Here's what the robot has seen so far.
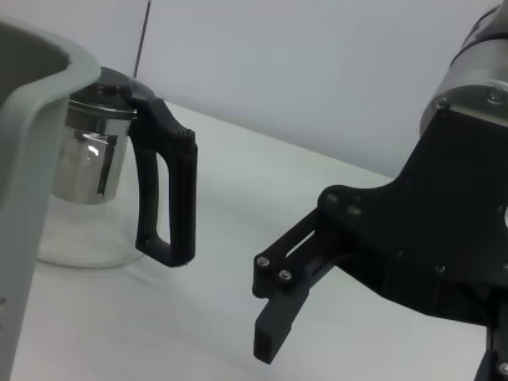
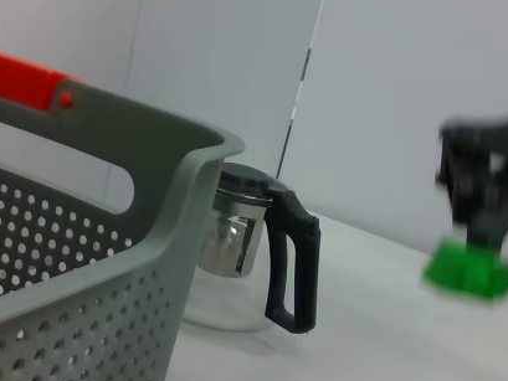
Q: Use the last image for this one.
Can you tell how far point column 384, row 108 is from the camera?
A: 95.9cm
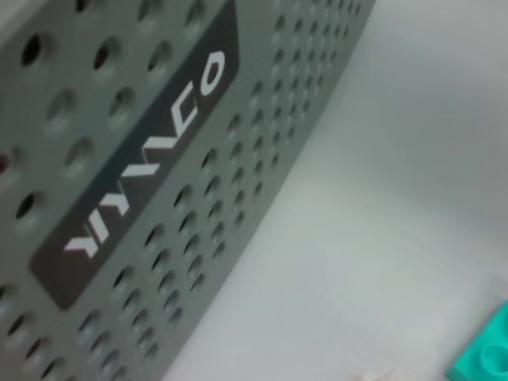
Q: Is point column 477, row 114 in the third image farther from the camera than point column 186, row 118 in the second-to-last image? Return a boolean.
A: False
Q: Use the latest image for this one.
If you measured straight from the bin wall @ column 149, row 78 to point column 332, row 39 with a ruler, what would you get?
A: 10.4cm
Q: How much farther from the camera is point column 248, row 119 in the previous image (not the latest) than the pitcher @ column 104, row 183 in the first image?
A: 41.5cm
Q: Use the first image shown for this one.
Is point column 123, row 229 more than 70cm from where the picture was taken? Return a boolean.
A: False
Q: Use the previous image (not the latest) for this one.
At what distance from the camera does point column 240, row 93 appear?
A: 87.1cm
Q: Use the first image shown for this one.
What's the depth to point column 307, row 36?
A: 85.6cm
